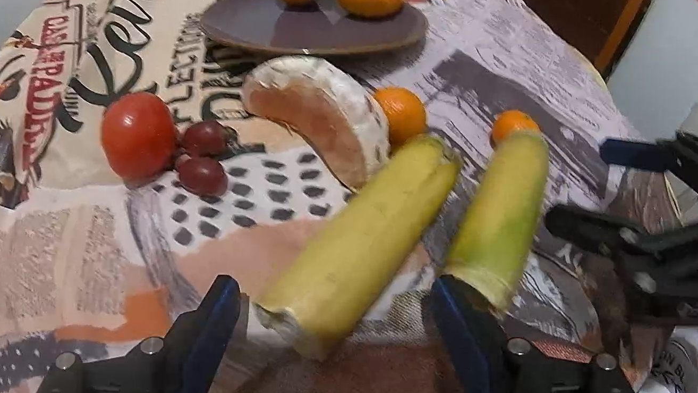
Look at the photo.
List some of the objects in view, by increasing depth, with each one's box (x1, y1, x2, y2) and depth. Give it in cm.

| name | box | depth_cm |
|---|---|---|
| yellow-green corn cob | [254, 136, 461, 358] | 10.1 |
| yellow-green corn cob | [444, 131, 549, 315] | 11.6 |
| peeled pomelo segment | [242, 56, 389, 189] | 14.7 |
| red tomato | [100, 92, 177, 181] | 14.7 |
| red grape | [177, 156, 228, 196] | 15.6 |
| red grape | [181, 120, 229, 156] | 17.1 |

